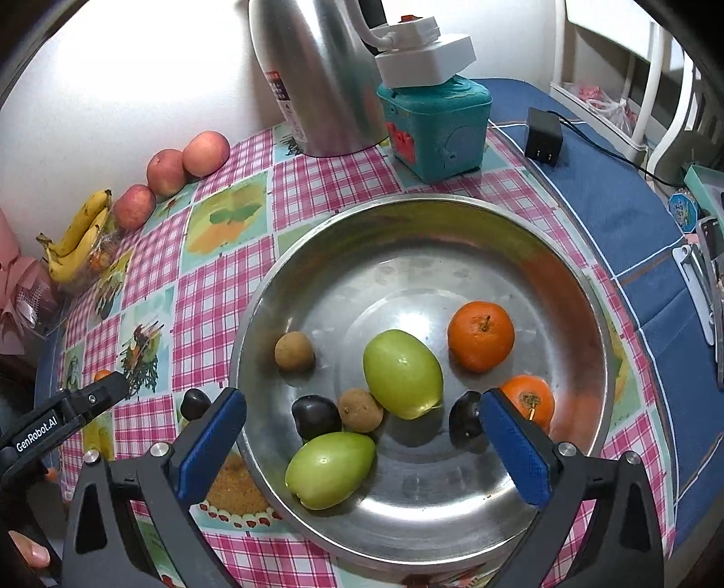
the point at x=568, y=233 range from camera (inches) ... 6.9
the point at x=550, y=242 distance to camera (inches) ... 5.6
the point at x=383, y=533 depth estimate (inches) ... 4.6
